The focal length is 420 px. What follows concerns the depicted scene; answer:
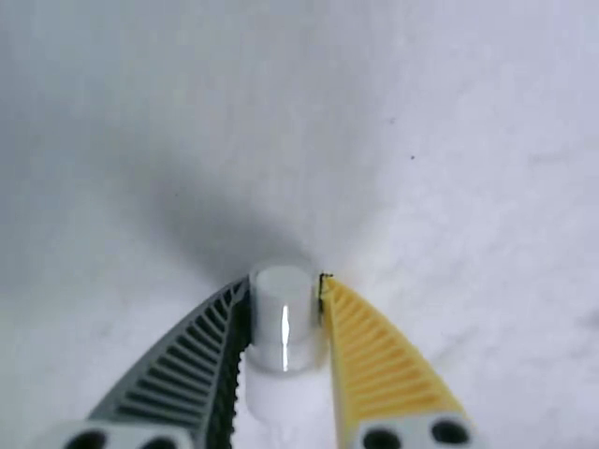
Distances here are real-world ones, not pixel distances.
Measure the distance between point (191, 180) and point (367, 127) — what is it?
51mm

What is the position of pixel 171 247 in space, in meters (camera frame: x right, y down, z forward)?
(-0.037, 0.006, 0.121)

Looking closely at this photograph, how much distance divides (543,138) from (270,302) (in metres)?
0.093

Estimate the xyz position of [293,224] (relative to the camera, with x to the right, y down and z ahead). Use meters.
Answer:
(-0.002, -0.001, 0.123)

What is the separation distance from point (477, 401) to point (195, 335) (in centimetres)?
10.3

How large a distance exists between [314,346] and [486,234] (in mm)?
63

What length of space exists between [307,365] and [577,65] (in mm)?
116

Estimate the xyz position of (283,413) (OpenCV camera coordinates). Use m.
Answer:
(-0.005, 0.055, 0.126)

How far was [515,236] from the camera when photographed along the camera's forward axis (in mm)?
132

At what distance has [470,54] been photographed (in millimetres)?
117

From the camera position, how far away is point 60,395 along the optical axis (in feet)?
0.426

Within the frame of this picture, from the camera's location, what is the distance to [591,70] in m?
0.122

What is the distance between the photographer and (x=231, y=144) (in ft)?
0.383

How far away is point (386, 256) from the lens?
129mm

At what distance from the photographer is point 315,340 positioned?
0.396 ft

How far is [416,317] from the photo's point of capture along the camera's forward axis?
5.32 inches

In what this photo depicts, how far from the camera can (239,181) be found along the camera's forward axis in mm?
118

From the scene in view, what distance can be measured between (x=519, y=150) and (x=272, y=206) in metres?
0.075
